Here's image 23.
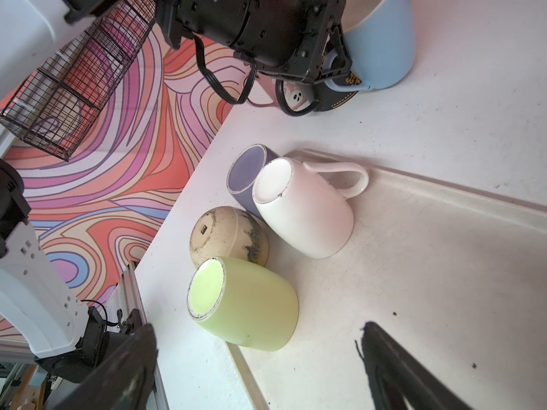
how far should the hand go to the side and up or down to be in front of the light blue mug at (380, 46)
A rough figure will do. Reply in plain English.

146 mm right and 120 mm up to line up with the light blue mug at (380, 46).

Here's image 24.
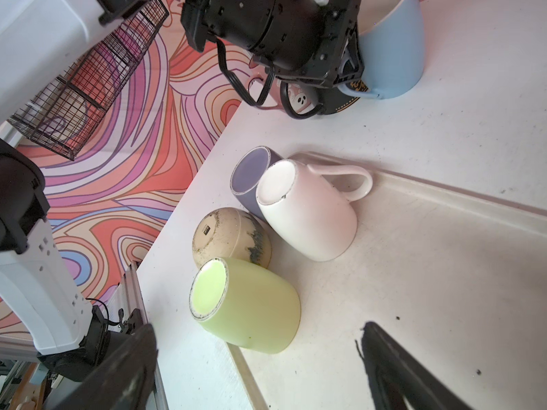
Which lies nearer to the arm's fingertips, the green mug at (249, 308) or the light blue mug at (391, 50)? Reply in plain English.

The green mug is closer.

